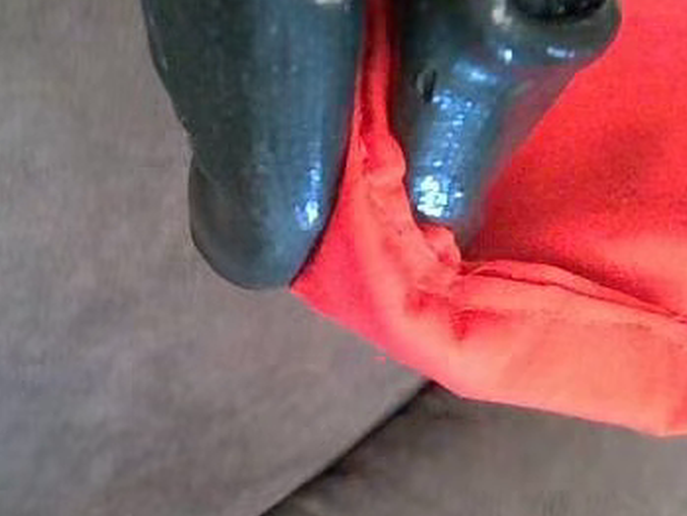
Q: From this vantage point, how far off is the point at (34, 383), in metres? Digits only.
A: 0.350
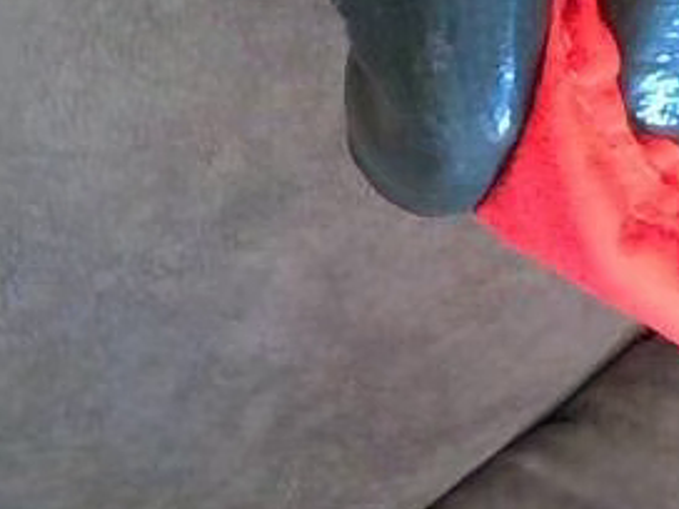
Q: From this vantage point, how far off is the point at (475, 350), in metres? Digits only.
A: 0.422
